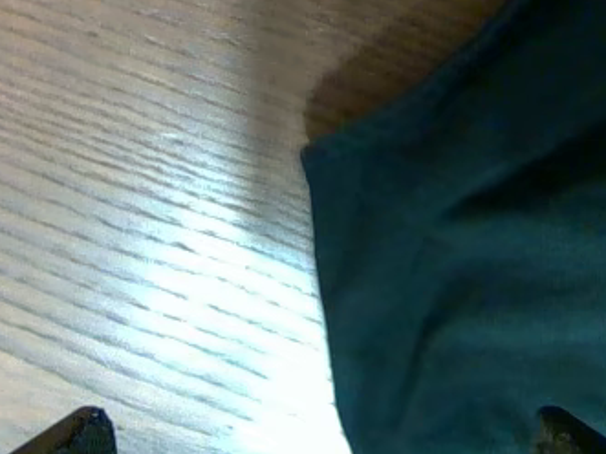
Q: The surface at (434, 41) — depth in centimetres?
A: 13.6 cm.
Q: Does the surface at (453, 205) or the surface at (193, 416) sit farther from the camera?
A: The surface at (193, 416).
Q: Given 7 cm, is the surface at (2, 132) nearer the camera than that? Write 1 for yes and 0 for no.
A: 0
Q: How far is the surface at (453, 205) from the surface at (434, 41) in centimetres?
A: 3.9 cm.
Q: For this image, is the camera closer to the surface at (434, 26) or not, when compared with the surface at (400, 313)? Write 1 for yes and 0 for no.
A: 1
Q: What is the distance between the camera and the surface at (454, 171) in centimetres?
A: 14.4 cm.
